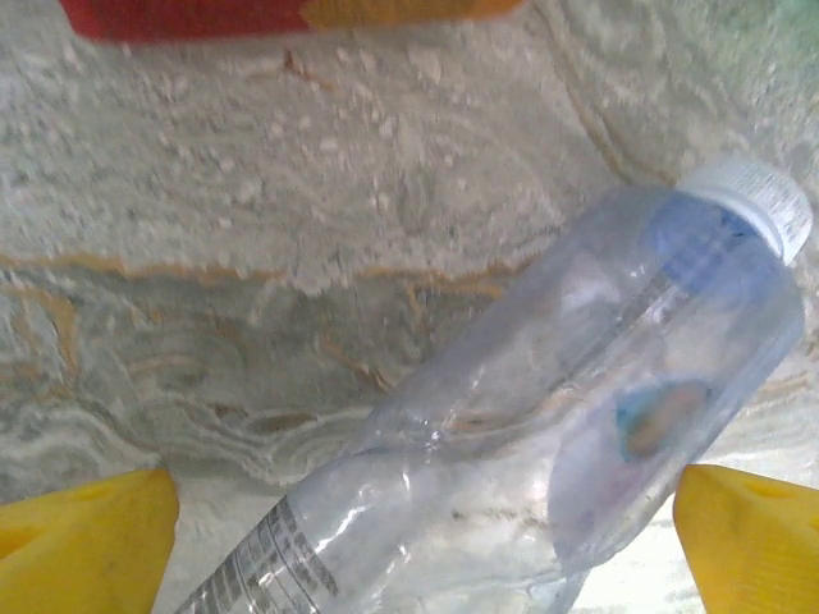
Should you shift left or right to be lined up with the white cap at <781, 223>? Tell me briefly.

Relative to my fingers, the white cap at <781, 223> is on my right.

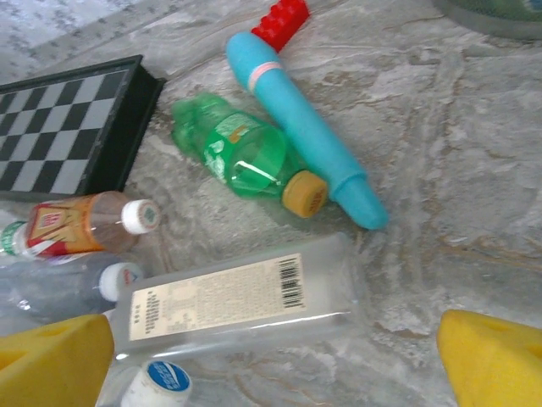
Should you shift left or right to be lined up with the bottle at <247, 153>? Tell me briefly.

Relative to my fingers, the bottle at <247, 153> is on my left.

